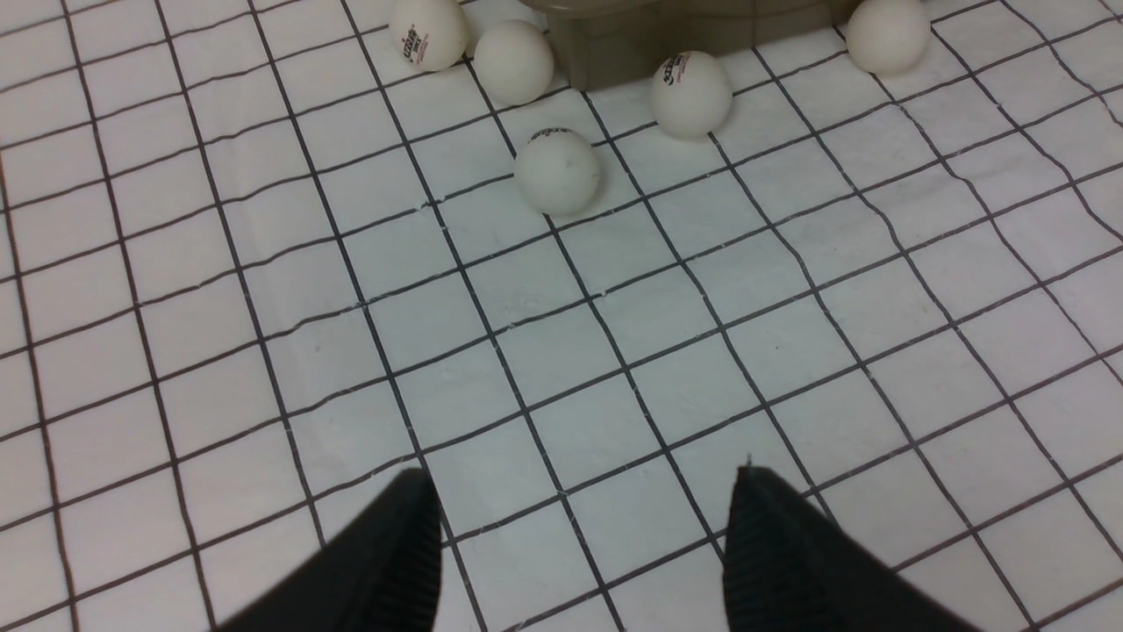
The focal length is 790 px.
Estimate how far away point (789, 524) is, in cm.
9.5
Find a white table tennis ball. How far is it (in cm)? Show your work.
Location: (555, 163)
Edge pixels: (531, 205), (585, 140)
Span in pixels = sqrt((585 - 531)^2 + (205 - 140)^2) = 85 px
Physical span: about 4.0 cm
Distance from the camera = focal length * physical span / span in pixels = 790 * 4.0 / 85 = 37.2 cm
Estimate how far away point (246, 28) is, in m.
0.437
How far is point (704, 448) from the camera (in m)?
0.334
